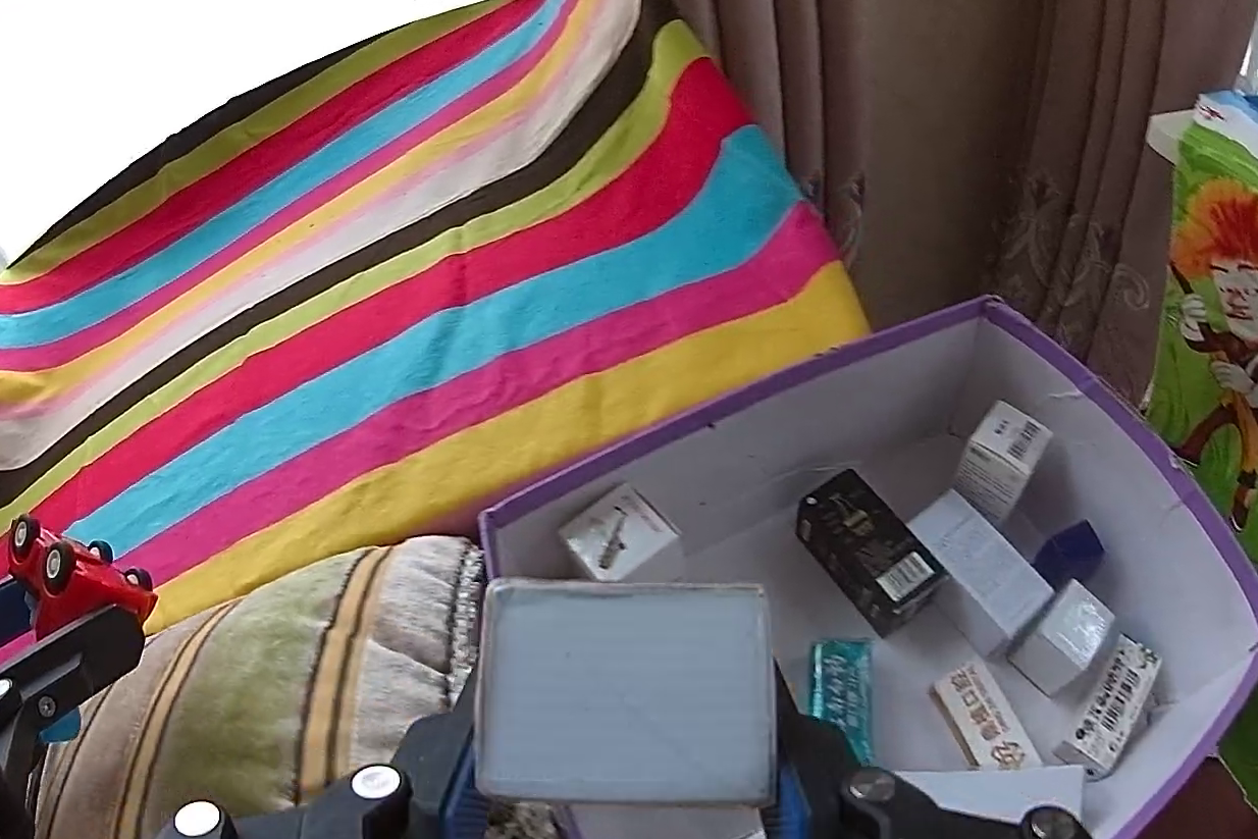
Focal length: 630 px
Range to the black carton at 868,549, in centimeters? Maybe 30 centimeters.
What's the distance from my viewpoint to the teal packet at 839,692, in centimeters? I'd say 28 centimeters.
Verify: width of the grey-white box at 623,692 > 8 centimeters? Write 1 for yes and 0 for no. 0
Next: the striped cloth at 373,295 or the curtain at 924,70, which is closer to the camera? The striped cloth, by the look of it.
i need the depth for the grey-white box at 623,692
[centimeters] Looks like 8 centimeters.
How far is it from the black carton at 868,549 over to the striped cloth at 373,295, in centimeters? approx 36 centimeters
